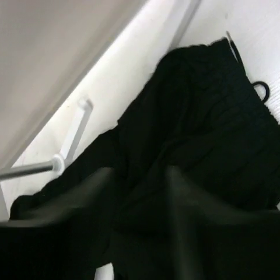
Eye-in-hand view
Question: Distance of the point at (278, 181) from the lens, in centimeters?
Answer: The depth is 27.9 centimeters.

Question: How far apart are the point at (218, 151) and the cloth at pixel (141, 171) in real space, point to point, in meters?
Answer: About 0.146 meters apart.

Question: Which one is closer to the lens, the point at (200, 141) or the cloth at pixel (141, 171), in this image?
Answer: Closer: the point at (200, 141)

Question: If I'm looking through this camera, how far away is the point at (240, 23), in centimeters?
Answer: Roughly 33.7 centimeters from the viewpoint.

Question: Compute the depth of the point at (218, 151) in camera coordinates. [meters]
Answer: Close to 0.325 meters.

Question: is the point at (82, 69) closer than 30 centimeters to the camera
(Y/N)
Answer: N.

